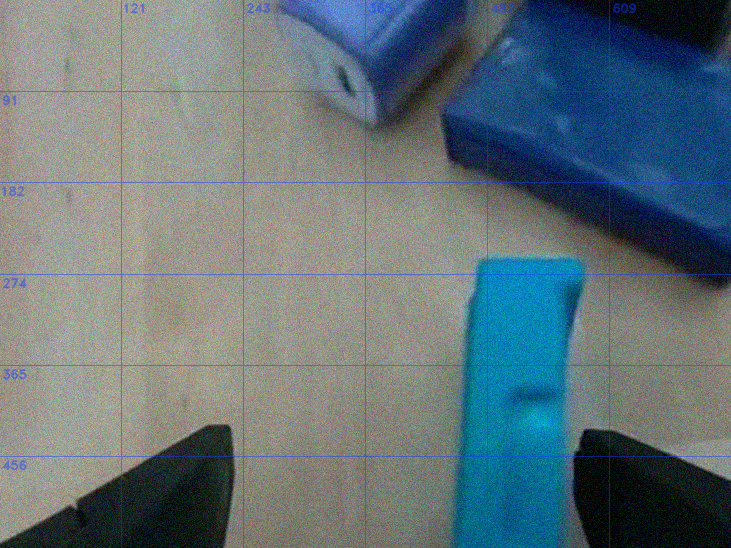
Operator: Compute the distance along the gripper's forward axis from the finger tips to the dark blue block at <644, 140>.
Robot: approximately 0.024 m
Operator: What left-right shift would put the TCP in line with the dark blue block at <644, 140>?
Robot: right by 0.044 m
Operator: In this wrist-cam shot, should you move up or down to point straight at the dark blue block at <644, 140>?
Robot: up
